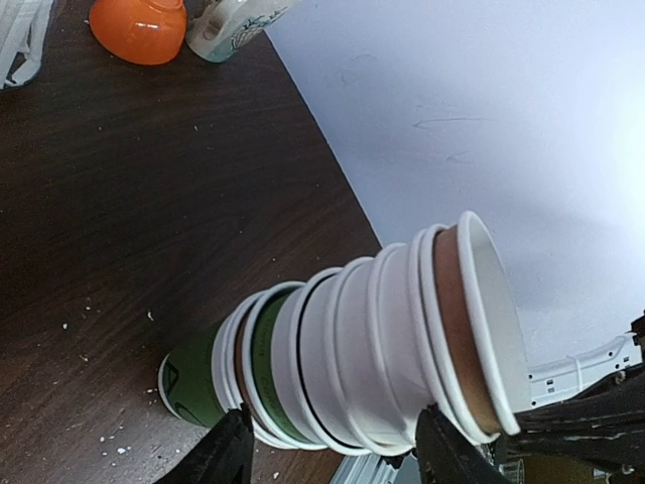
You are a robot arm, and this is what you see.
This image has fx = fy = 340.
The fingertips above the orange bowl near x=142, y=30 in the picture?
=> No.
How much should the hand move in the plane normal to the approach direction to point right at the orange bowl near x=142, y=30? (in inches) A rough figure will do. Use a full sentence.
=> To center the orange bowl near x=142, y=30 on the tool axis, the gripper moves 7 inches left and 7 inches up.
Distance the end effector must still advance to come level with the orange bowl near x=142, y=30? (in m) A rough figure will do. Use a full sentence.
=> The axial distance from the jaws to the orange bowl near x=142, y=30 is 0.25 meters.
